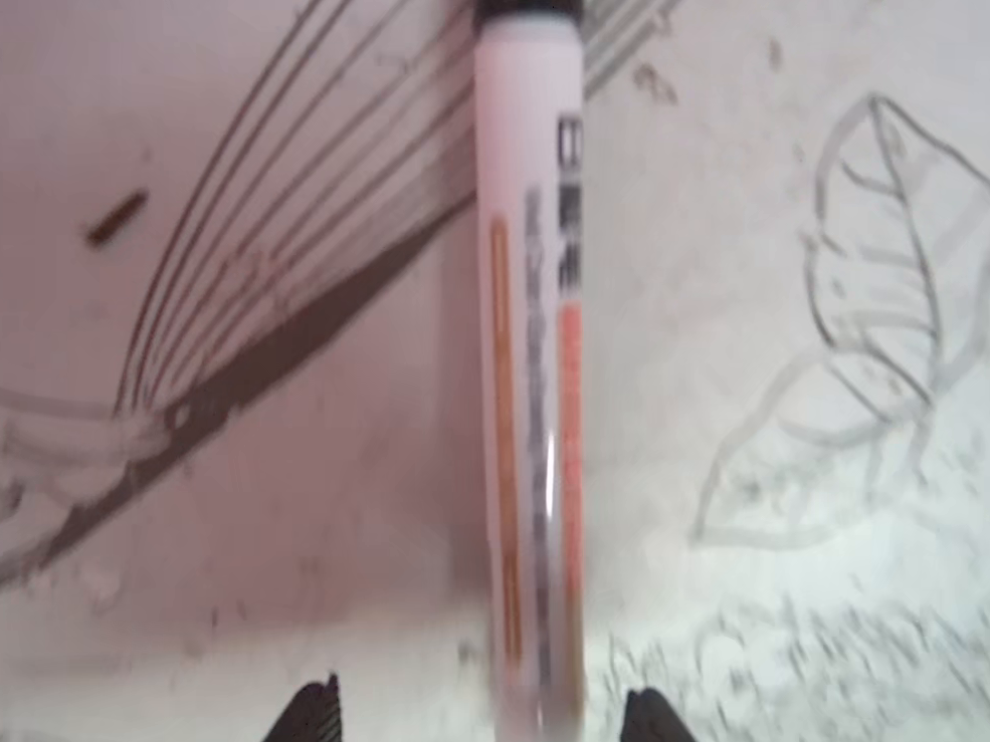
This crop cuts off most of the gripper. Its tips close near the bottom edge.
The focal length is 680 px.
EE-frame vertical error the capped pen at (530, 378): Up by 4.3 cm
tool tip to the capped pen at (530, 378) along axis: 1.8 cm
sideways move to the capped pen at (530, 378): Right by 0.6 cm
